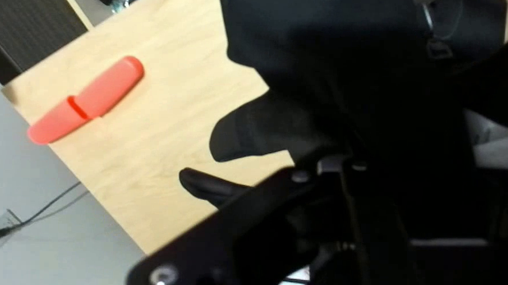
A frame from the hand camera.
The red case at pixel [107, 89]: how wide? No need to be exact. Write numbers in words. Four centimetres.
